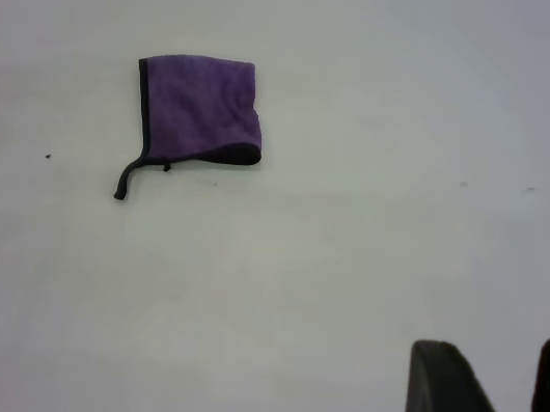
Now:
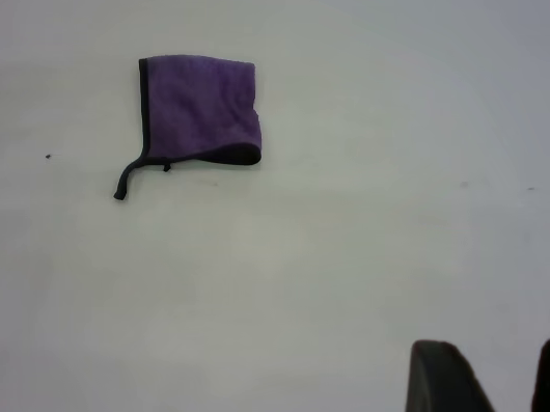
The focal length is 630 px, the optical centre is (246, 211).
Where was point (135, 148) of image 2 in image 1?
[135, 148]
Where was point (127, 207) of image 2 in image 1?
[126, 206]
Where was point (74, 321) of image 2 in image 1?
[73, 321]
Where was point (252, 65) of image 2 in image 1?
[252, 65]
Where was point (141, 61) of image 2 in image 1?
[141, 61]
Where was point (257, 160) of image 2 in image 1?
[257, 160]
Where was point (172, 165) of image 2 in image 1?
[172, 165]
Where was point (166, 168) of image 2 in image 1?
[166, 168]
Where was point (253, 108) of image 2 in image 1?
[253, 108]
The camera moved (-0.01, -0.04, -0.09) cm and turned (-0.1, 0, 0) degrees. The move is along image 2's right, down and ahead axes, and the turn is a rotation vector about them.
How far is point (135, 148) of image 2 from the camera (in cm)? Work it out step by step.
Same point in image 1: (135, 148)
Lens distortion: small
Without the rotation = (135, 148) rotated by (0.1, 0, 0) degrees = (135, 147)
Shift in y = 147 - 148 = -1 px, too small to triangulate
Estimated depth ≈ 57.0 cm
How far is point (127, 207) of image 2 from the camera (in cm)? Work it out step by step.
Same point in image 1: (126, 206)
Lens distortion: small
Without the rotation = (126, 206) rotated by (0.1, 0, 0) degrees = (126, 205)
Shift in y = 205 - 207 = -2 px, too small to triangulate
Estimated depth ≈ 54.0 cm
